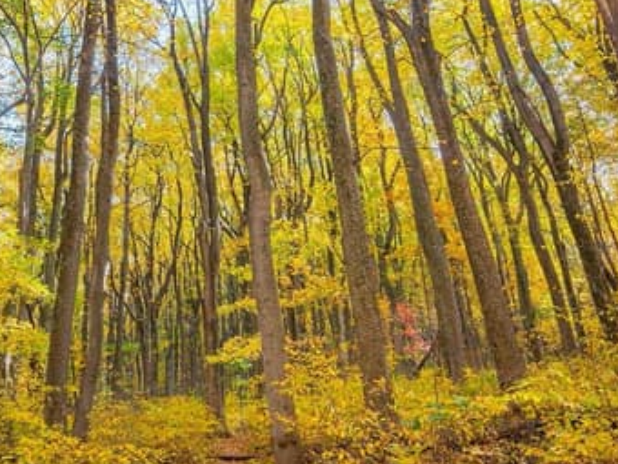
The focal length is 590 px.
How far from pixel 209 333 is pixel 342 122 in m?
8.88

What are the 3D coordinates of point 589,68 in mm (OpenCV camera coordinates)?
(6005, -3755, 14131)

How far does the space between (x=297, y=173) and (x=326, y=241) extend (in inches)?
189

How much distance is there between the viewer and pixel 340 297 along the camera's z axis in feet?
62.4

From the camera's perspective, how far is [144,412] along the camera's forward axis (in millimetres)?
14723

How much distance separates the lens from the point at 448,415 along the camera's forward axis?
726 centimetres

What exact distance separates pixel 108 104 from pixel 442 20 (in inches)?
375

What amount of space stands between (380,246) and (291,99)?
21.7ft

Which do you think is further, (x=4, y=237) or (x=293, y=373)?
(x=4, y=237)

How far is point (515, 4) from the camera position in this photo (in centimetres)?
1373

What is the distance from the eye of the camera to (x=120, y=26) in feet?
46.7

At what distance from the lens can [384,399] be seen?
27.3 feet

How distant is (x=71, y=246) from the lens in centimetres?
964

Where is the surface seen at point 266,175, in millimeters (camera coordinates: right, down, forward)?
(-703, -850, 8491)

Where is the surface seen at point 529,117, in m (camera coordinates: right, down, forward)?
(4.31, -2.45, 12.89)

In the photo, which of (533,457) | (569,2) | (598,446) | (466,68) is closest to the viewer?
(598,446)

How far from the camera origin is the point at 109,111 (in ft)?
34.6

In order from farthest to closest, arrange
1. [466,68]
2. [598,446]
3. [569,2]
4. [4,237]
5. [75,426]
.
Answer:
[466,68], [569,2], [4,237], [75,426], [598,446]

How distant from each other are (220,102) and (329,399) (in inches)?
536

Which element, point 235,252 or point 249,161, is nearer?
point 249,161

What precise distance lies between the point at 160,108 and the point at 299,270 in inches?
327

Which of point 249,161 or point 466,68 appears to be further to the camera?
point 466,68

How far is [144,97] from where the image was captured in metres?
20.9
